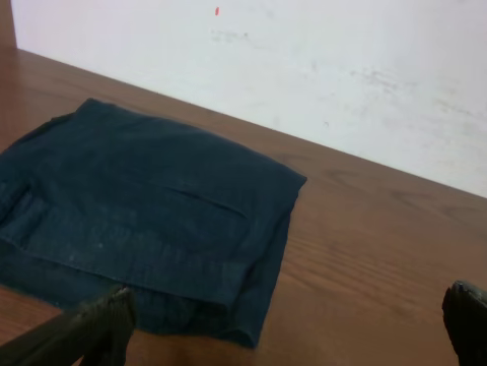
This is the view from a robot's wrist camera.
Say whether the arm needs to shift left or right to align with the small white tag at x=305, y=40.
I can't see the small white tag here.

